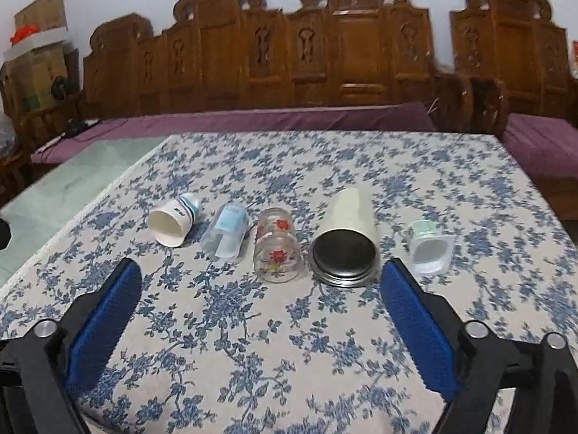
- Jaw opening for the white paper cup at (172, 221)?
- About 6.3 centimeters.
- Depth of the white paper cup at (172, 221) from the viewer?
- About 49.0 centimeters.
